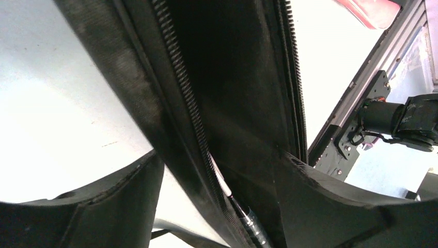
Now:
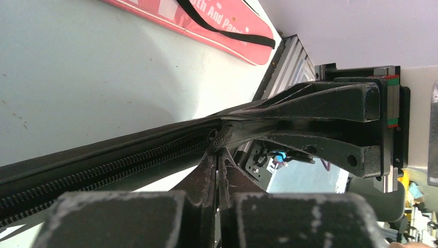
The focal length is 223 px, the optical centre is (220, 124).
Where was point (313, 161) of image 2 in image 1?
[431, 148]
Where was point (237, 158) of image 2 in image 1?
[330, 132]
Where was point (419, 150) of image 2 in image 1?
out of view
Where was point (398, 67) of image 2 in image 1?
out of view
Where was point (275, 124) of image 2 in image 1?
moved
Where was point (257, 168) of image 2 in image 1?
[350, 146]
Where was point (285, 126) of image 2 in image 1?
moved
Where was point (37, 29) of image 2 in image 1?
out of view
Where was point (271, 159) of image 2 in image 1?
[362, 139]
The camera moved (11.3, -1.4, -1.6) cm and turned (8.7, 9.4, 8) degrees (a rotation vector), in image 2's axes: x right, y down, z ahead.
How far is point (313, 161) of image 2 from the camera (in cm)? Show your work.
In image 1: (431, 148)
Lens distortion: small
Corrected for the turn = (431, 148) rotated by (-8.7, -9.4, -8) degrees = (377, 153)
Disparity in x = 377 − 313 = 64 px
Pixels from centre = 377 − 220 = 157 px
Depth = (focal length × move right − pixels from centre × move ahead) ÷ disparity = (223 × 11.3 − 157 × (-1.6)) ÷ 64 = (2519.9 − (-251.2)) ÷ 64 = 2771.1 ÷ 64 = 43.3 cm
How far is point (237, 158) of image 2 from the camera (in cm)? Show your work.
In image 1: (330, 132)
Lens distortion: small
Corrected for the turn = (330, 132) rotated by (-8.7, -9.4, -8) degrees = (291, 152)
Disparity in x = 291 − 237 = 54 px
Pixels from centre = 291 − 220 = 71 px
Depth = (focal length × move right − pixels from centre × move ahead) ÷ disparity = (223 × 11.3 − 71 × (-1.6)) ÷ 54 = (2519.9 − (-113.6)) ÷ 54 = 2633.5 ÷ 54 = 48.8 cm
